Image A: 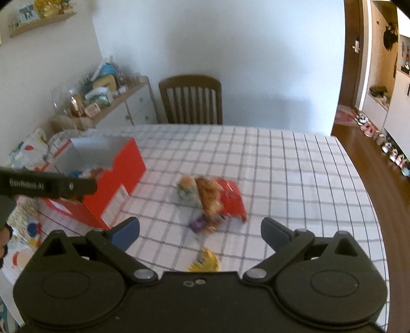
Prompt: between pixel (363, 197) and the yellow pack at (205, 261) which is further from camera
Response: pixel (363, 197)

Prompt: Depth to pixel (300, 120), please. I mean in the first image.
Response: 42.9 inches

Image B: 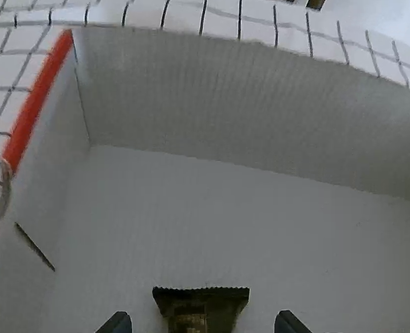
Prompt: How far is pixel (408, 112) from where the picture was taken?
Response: 7.6 inches

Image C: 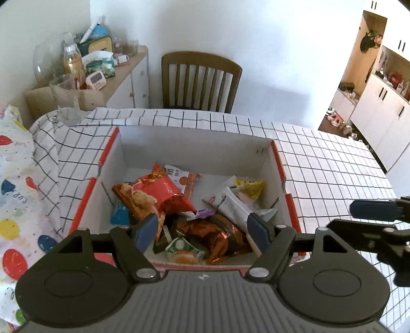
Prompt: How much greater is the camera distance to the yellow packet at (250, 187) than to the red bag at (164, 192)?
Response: 2.8 inches

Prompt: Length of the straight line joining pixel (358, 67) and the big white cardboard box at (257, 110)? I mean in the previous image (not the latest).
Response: 7.6 inches

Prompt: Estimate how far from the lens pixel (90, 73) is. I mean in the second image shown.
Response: 7.8 inches

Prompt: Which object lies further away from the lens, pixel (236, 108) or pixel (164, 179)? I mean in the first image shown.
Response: pixel (236, 108)

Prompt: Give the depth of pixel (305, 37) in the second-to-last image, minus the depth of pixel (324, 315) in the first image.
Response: 12.7 inches

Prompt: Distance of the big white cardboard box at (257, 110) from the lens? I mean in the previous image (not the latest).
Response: 8.4 inches

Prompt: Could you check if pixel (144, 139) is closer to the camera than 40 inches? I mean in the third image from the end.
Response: yes

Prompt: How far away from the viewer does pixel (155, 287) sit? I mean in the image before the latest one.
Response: 7.8 inches

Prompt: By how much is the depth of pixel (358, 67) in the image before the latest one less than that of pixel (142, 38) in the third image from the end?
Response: 23.1 inches

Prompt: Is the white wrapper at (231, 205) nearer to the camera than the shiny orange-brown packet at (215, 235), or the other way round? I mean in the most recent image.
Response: the shiny orange-brown packet

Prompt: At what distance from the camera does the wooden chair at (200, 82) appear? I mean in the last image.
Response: 39.4 inches

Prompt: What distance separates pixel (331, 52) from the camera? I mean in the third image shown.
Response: 31.8 inches

